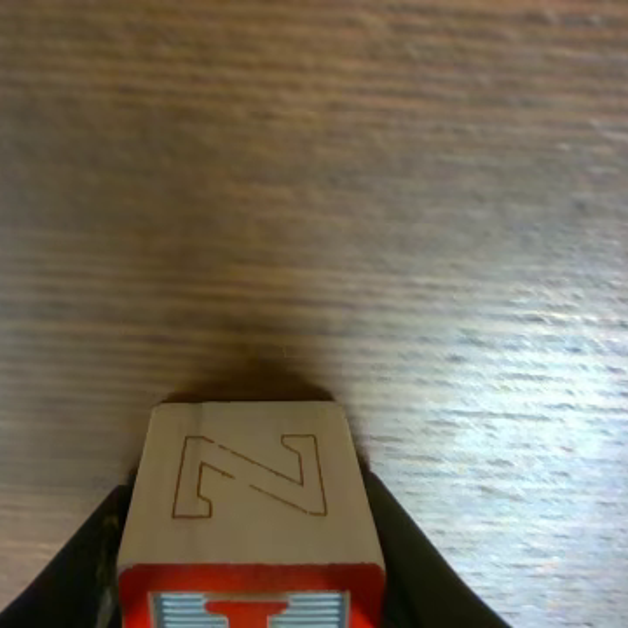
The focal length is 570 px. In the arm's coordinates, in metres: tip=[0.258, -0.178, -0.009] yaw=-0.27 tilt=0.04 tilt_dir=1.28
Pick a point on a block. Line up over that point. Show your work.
Block: pixel (252, 550)
Where the gripper would land: (226, 503)
Offset right in the picture ≈ 0.003 m
Offset up in the picture ≈ 0.019 m, ignoring height (the point only appears below the landing spot because of the viewpoint)
Picture right, in the arm's axes = (cos(yaw), sin(yaw)) = (cos(-0.27), sin(-0.27)) = (0.964, -0.267)
Picture up, in the arm's axes = (-sin(yaw), cos(yaw)) = (0.267, 0.964)
Move = offset right × picture right + offset up × picture up = 0.003 × (0.964, -0.267) + 0.019 × (0.267, 0.964) = (0.008, 0.018) m
Goal = tip + move = (0.258, -0.178) + (0.008, 0.018) = (0.266, -0.160) m
Length of the move = √(0.008² + 0.018²) = 0.01970 m
Lined up before moving (within 0.02 m)? 0.01970 < 0.02, so yes
